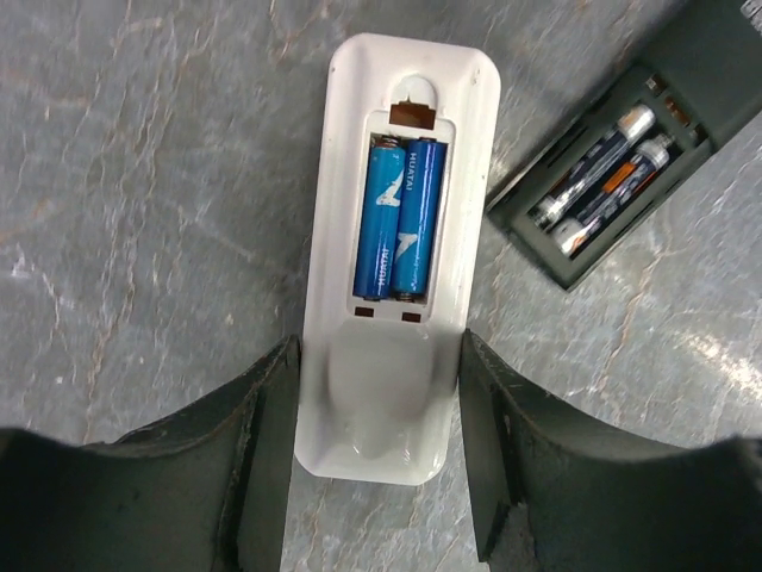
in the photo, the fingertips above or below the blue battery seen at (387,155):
below
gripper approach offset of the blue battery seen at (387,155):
27 millimetres
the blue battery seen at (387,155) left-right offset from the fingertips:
right by 2 millimetres
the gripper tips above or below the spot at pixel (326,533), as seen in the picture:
above
